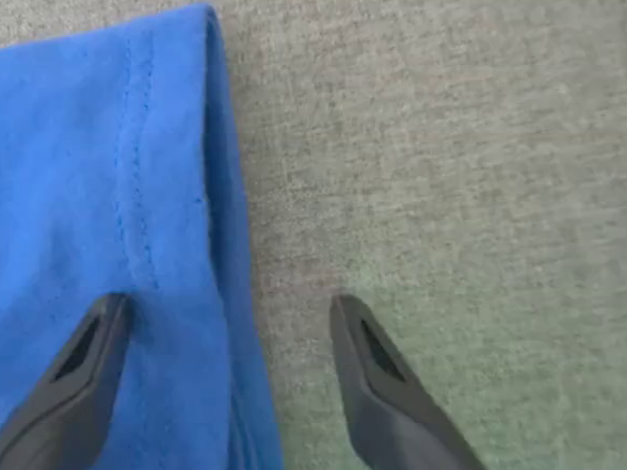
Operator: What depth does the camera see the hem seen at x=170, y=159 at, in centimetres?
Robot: approximately 9.7 centimetres
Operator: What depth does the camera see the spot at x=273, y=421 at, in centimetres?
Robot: approximately 10.3 centimetres
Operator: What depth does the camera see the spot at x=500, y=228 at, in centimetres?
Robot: approximately 11.1 centimetres
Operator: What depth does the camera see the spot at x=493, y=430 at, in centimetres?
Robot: approximately 10.7 centimetres
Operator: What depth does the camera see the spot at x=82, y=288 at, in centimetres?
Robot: approximately 10.2 centimetres
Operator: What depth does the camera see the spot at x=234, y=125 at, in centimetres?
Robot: approximately 10.7 centimetres
